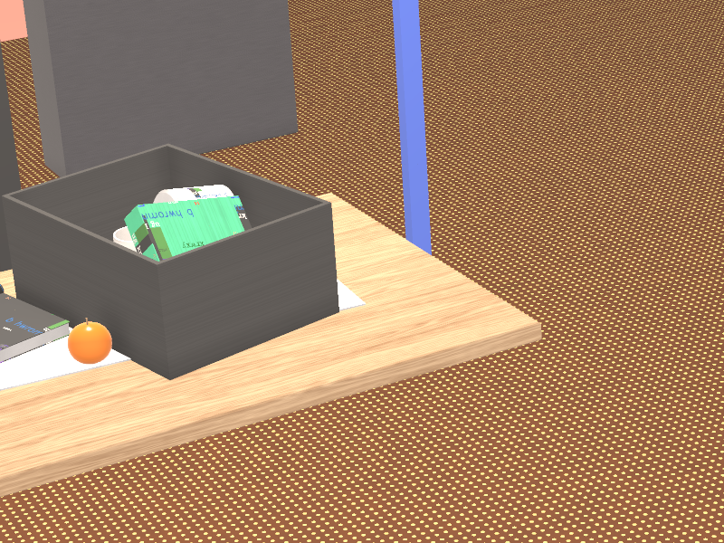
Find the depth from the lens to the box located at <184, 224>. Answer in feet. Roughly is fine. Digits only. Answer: 9
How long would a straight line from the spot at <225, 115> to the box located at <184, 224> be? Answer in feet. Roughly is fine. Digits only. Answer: 11
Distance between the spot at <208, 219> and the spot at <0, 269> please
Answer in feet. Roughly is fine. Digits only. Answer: 8
